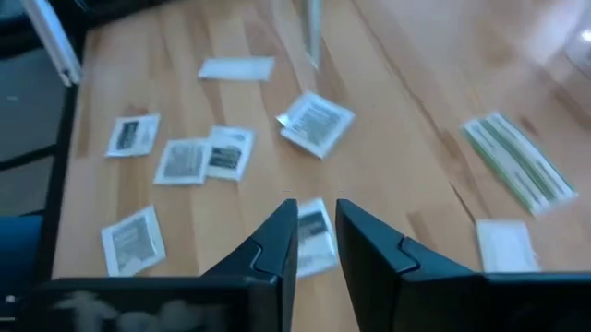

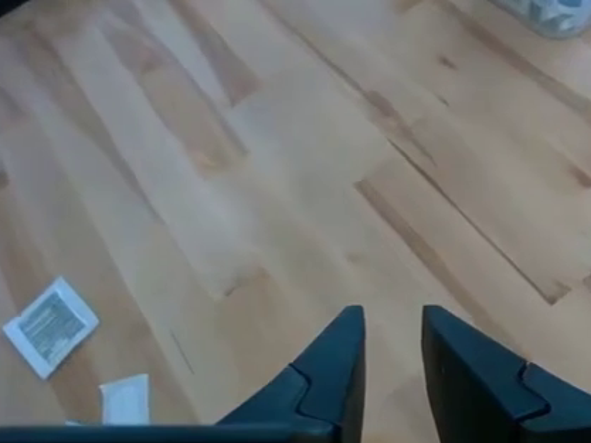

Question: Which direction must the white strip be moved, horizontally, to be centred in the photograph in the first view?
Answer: left

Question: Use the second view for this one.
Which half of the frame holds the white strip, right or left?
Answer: left

